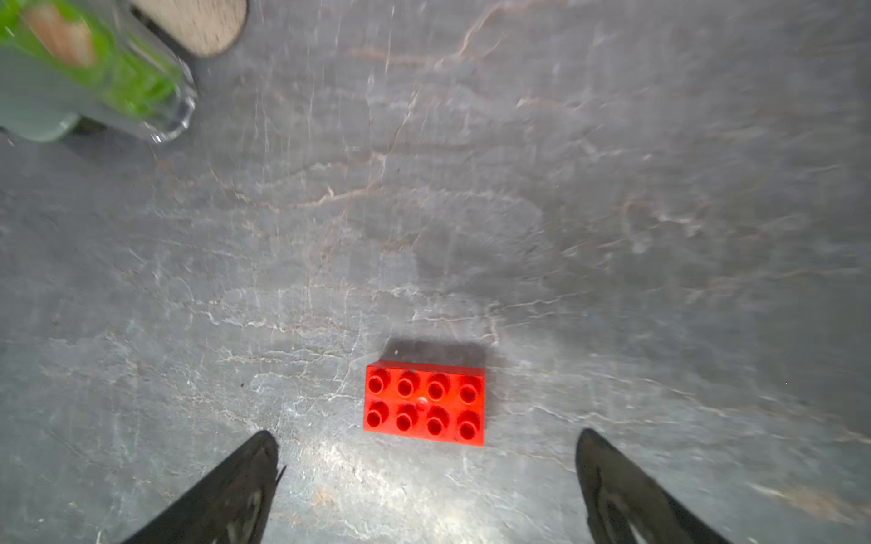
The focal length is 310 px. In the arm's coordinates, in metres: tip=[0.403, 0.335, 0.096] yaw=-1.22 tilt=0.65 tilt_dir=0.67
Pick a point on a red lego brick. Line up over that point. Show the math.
Red lego brick: at (422, 401)
Spot straight below the gripper: (456, 397)
Error right in the picture ≈ -0.018 m
Error up in the picture ≈ -0.003 m
Picture right, in the arm's axes = (cos(yaw), sin(yaw)) = (cos(-1.22), sin(-1.22)) = (0.344, -0.939)
Picture up, in the arm's axes = (-sin(yaw), cos(yaw)) = (0.939, 0.344)
Move = error right × picture right + error up × picture up = -0.018 × (0.344, -0.939) + (-0.003) × (0.939, 0.344) = (-0.009, 0.016) m
New position = tip + move = (0.403, 0.335) + (-0.009, 0.016) = (0.394, 0.351) m
Length of the move = √((-0.009)² + 0.016²) = 0.018 m
Lined up to begin with (within 0.02 m)? 0.018 < 0.02, so yes
